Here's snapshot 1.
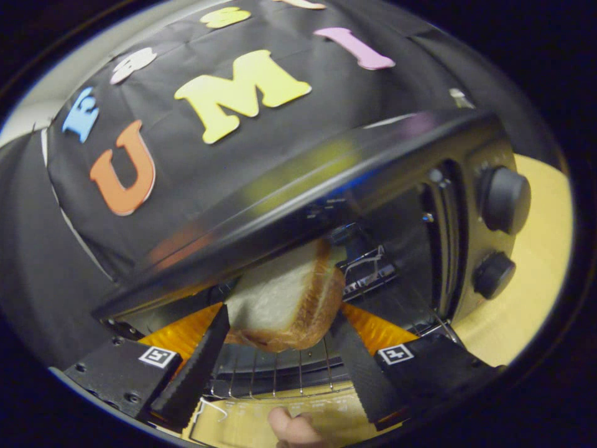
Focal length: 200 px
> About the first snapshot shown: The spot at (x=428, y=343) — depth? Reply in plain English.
It's about 6.7 centimeters away.
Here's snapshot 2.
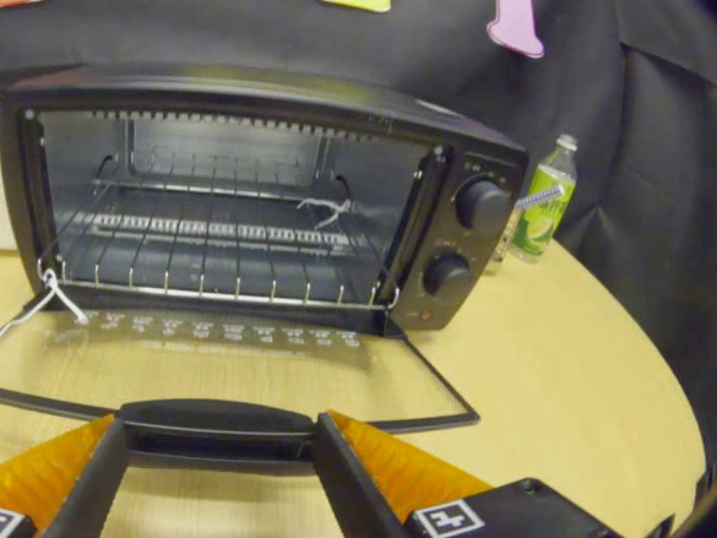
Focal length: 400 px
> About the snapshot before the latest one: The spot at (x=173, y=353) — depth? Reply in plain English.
It's 5.9 centimeters away.
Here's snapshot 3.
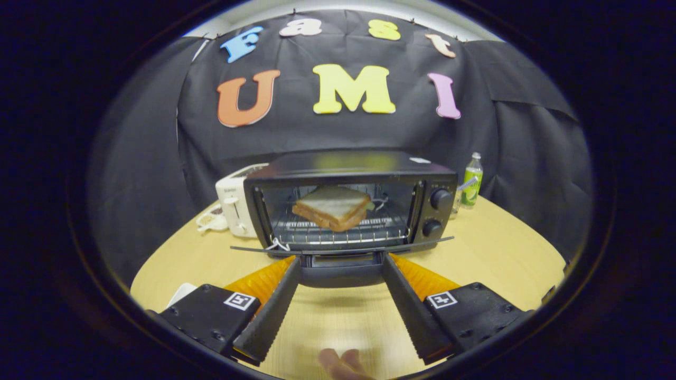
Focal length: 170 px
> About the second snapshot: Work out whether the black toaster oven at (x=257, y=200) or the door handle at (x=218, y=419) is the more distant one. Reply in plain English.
The black toaster oven, it's more distant.
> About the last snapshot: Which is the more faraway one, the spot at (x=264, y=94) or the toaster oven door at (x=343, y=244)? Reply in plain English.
The farther one is the spot at (x=264, y=94).
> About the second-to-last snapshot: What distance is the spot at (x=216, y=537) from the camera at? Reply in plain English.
About 14.8 centimeters.
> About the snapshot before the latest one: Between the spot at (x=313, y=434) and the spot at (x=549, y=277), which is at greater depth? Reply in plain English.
the spot at (x=549, y=277)
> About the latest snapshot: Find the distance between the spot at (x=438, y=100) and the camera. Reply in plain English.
It's 62.7 centimeters away.
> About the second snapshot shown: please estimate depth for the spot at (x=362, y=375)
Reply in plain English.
28.5 centimeters.
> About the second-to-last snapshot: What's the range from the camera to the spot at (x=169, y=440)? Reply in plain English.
Roughly 12.7 centimeters from the viewpoint.
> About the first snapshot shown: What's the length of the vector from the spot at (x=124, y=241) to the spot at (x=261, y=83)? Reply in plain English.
I'd say 70.6 centimeters.
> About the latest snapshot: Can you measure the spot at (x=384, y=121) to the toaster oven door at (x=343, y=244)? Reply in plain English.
They're about 60.7 centimeters apart.
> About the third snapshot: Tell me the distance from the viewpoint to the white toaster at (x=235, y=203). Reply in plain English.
Roughly 30.8 centimeters from the viewpoint.
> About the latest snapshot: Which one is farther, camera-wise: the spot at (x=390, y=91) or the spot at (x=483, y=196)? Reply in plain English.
Looks like the spot at (x=483, y=196).
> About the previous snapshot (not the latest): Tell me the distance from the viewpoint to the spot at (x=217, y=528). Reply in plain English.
About 15.3 centimeters from the camera.
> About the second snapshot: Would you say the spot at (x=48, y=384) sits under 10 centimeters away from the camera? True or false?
False.
